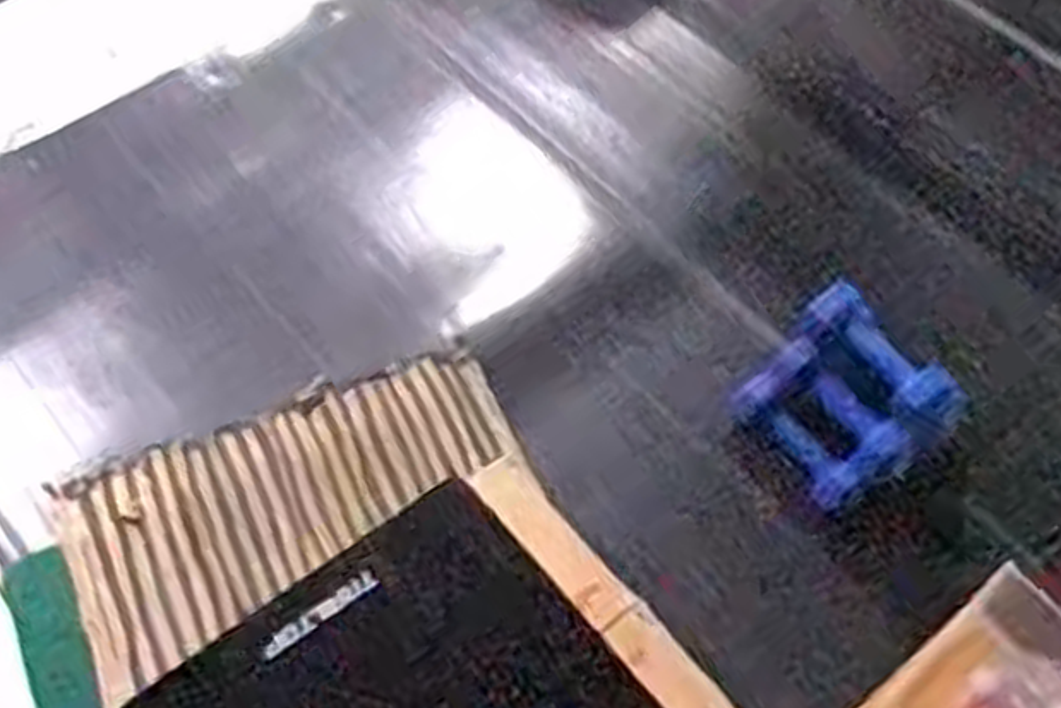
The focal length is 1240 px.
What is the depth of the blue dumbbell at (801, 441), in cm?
181.7
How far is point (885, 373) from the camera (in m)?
1.708
